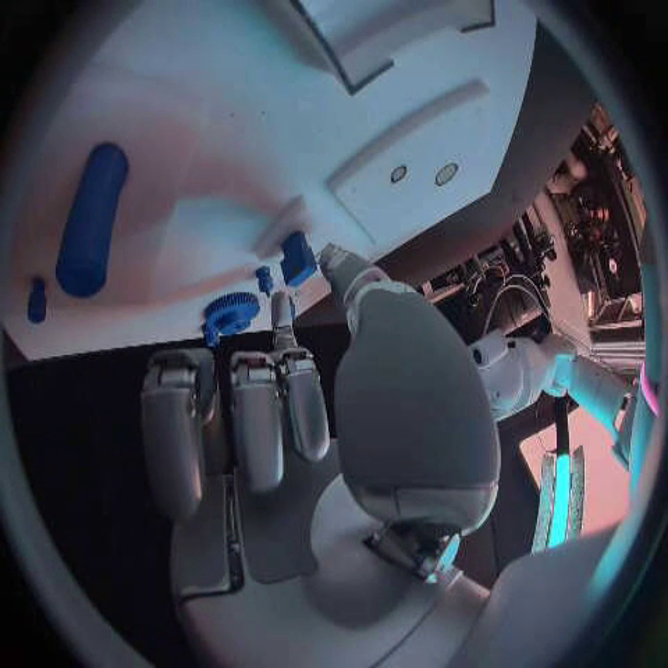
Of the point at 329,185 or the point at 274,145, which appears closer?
the point at 274,145

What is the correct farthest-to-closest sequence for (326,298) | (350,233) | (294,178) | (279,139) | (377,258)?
(326,298), (377,258), (350,233), (294,178), (279,139)

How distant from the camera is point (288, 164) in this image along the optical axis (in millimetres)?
84

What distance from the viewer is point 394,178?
0.108 metres

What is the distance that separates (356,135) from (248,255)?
0.104 m

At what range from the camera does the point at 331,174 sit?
10.0cm

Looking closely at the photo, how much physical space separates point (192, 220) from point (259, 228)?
4.6 centimetres

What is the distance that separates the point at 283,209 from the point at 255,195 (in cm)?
2.2

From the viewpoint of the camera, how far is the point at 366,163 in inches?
3.62

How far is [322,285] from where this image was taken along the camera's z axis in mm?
273

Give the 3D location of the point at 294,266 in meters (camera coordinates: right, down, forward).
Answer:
(-0.024, -0.038, 0.128)

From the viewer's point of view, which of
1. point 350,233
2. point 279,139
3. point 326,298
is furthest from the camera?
point 326,298

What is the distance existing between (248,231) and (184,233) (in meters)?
0.043

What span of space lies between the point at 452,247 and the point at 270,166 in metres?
0.402

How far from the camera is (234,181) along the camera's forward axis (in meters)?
0.078

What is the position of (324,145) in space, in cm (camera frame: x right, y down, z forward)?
(-0.2, -7.9, 8.1)

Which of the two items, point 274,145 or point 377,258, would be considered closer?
point 274,145

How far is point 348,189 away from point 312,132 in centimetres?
4.2

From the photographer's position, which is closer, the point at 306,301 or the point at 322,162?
the point at 322,162

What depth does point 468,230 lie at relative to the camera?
276 mm

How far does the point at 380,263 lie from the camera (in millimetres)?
271

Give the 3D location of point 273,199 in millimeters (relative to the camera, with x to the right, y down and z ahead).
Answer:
(-34, -65, 100)

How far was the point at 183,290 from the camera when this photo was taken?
13.0 cm
